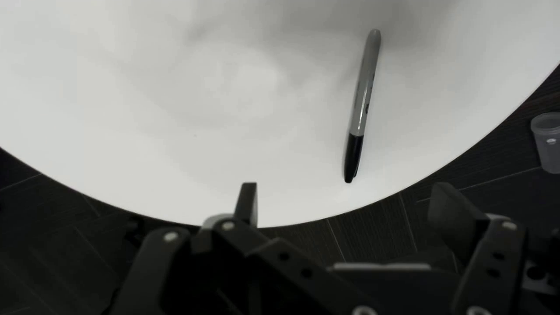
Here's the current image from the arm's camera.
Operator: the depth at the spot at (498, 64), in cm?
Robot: 25.8
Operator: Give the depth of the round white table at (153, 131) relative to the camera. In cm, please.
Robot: 29.6
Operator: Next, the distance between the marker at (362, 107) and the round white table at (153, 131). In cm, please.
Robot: 19.0
